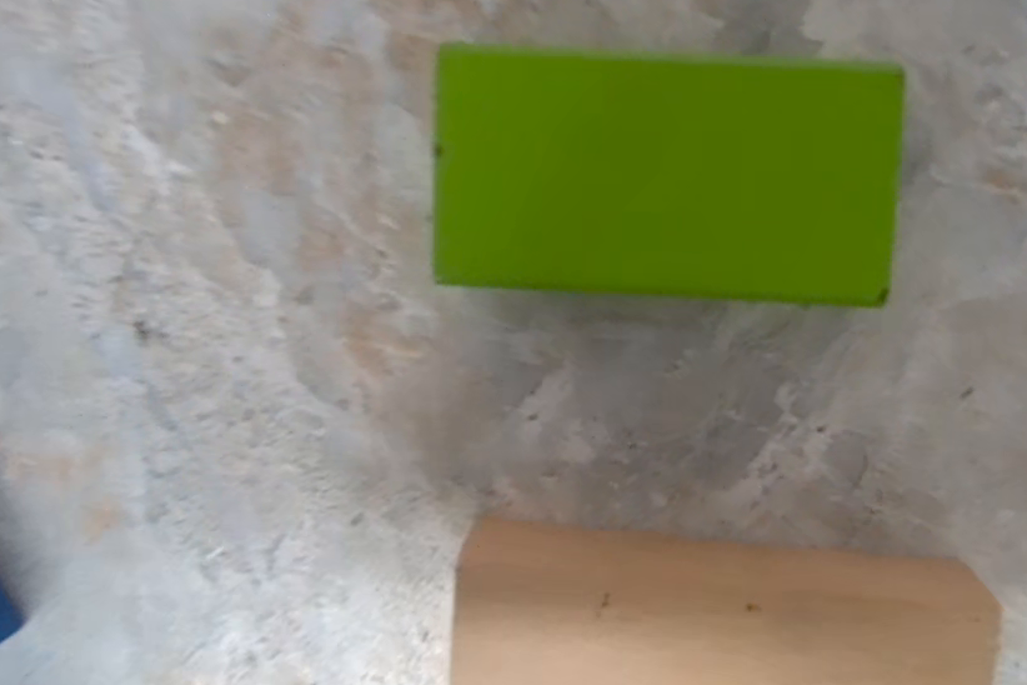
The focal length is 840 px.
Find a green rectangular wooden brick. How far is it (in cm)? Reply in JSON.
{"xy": [700, 175], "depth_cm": 10.8}
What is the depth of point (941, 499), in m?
0.128
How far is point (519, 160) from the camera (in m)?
0.109
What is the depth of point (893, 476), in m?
0.127
